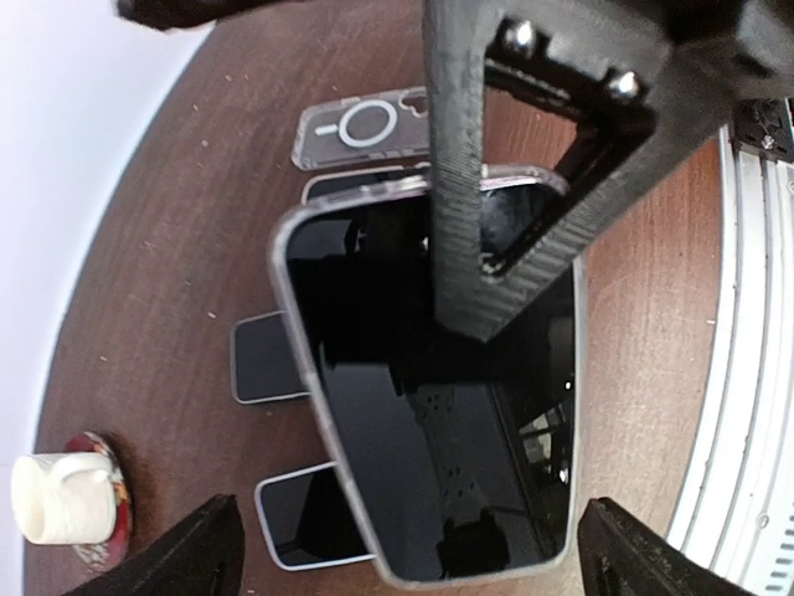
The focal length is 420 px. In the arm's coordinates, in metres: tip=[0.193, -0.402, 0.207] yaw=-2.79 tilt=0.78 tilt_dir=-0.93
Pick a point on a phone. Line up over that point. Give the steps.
Phone: pixel (448, 428)
Where the gripper would land: (440, 508)
Offset right in the picture ≈ 0.005 m
Offset up in the picture ≈ 0.026 m
Picture right, in the arm's axes = (cos(yaw), sin(yaw)) = (cos(-2.79), sin(-2.79)) = (-0.939, -0.344)
Picture up, in the arm's axes = (-sin(yaw), cos(yaw)) = (0.344, -0.939)
Move = offset right · picture right + offset up · picture up = 0.005 · (-0.939, -0.344) + 0.026 · (0.344, -0.939) = (0.004, -0.026) m
New position = tip + move = (0.193, -0.402) + (0.004, -0.026) = (0.197, -0.428) m
Length of the move = √(0.004² + (-0.026)²) = 0.026 m
Lined up to begin with (within 0.02 m)? 0.026 ≥ 0.02, so no
